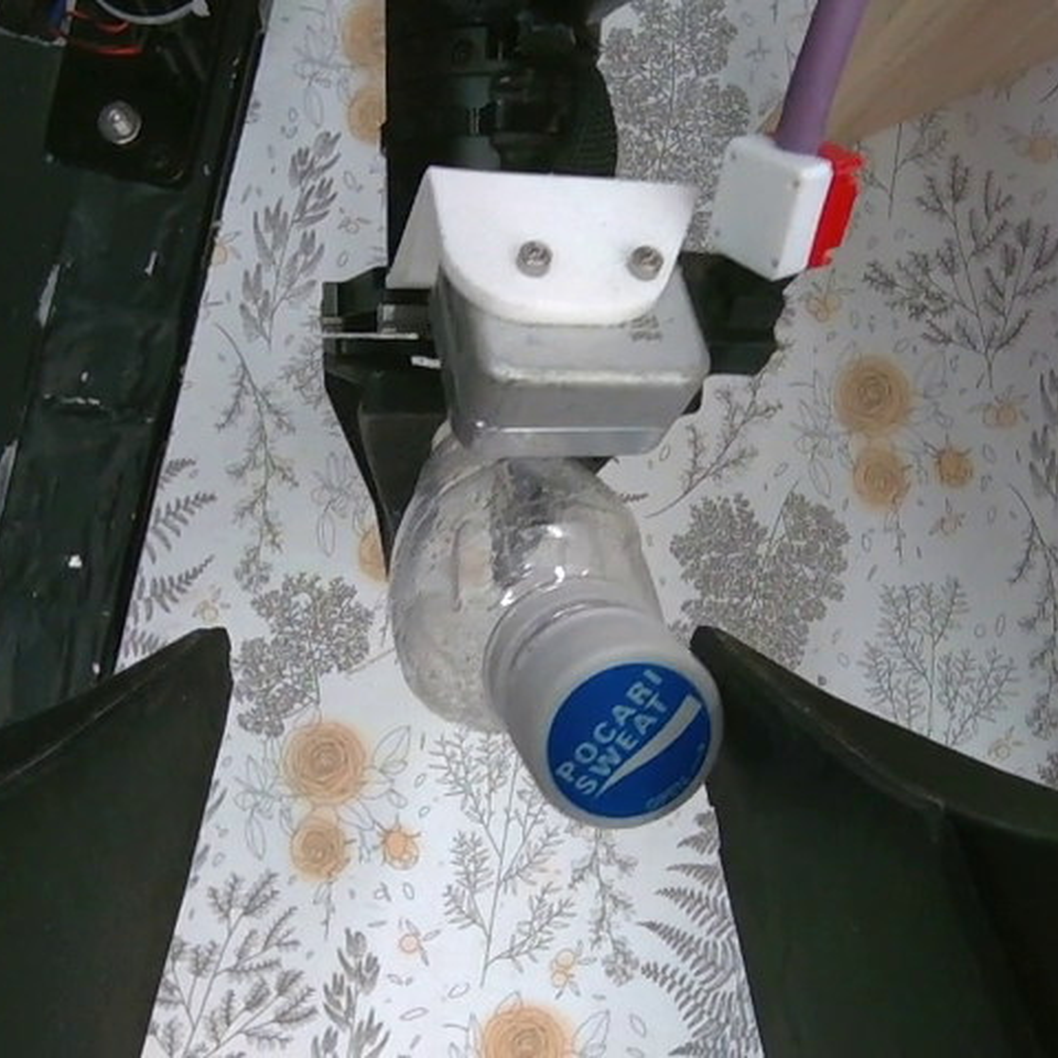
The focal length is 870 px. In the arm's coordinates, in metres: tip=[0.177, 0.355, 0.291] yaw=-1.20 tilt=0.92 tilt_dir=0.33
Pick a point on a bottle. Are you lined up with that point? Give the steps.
Bottle: at (532, 633)
Spot straight below the gripper: (455, 646)
Offset right in the image ≈ 0.011 m
Offset up in the image ≈ 0.003 m
Image right, in the arm's axes = (cos(yaw), sin(yaw)) = (cos(-1.20), sin(-1.20)) = (0.362, -0.932)
Image up, in the arm's axes = (-sin(yaw), cos(yaw)) = (0.932, 0.362)
Move = offset right × image right + offset up × image up = 0.011 × (0.362, -0.932) + 0.003 × (0.932, 0.362) = (0.007, -0.009) m
Target = tip + move = (0.177, 0.355) + (0.007, -0.009) = (0.184, 0.346) m
Length of the move = √(0.007² + (-0.009)²) = 0.011 m
Lined up (within 0.02 m)? 0.011 < 0.02, so yes
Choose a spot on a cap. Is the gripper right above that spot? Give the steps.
Cap: at (605, 704)
Spot straight below the gripper: (455, 646)
Offset right in the image ≈ 0.019 m
Offset up in the image ≈ -0.005 m
Image right, in the arm's axes = (cos(yaw), sin(yaw)) = (cos(-1.20), sin(-1.20)) = (0.362, -0.932)
Image up, in the arm's axes = (-sin(yaw), cos(yaw)) = (0.932, 0.362)
Move = offset right × image right + offset up × image up = 0.019 × (0.362, -0.932) + (-0.005) × (0.932, 0.362) = (0.002, -0.020) m
Target = tip + move = (0.177, 0.355) + (0.002, -0.020) = (0.179, 0.335) m
Length of the move = √(0.002² + (-0.020)²) = 0.02010 m
Lined up (within 0.02 m)? 0.02010 ≥ 0.02, so no
